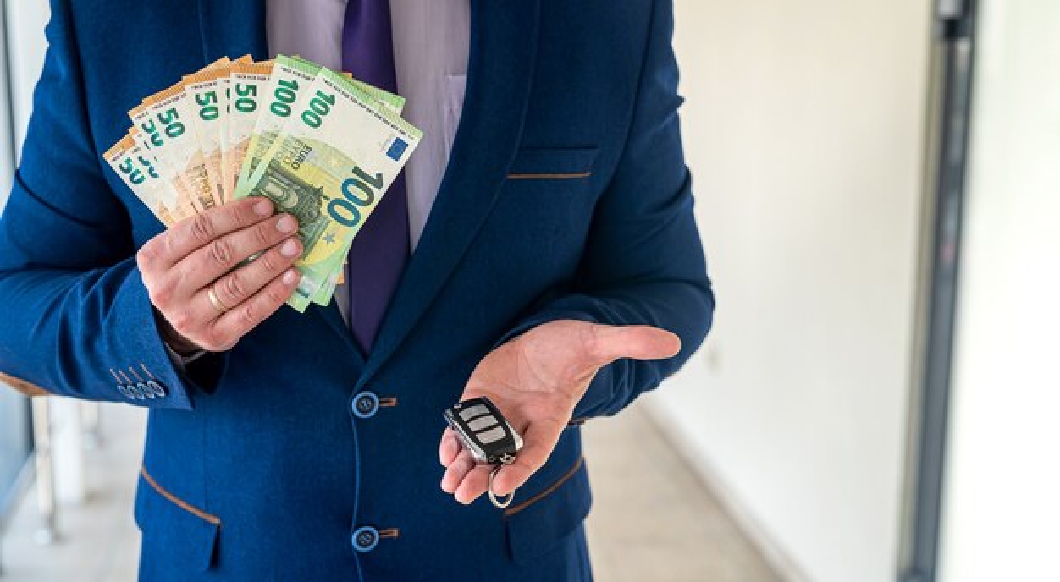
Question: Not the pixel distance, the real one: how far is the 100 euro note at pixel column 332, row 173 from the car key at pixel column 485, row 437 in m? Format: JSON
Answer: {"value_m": 0.209}

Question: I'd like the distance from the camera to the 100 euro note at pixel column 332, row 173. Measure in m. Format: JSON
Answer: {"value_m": 1.080}

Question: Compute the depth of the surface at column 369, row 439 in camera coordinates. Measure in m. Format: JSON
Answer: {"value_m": 1.112}

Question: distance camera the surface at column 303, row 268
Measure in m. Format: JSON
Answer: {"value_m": 1.043}

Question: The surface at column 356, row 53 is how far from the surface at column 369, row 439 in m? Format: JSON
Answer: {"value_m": 0.259}

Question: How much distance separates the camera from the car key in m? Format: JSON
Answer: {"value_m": 1.006}

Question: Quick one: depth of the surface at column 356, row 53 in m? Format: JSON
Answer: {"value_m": 1.092}

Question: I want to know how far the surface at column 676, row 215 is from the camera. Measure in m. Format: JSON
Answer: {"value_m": 1.225}

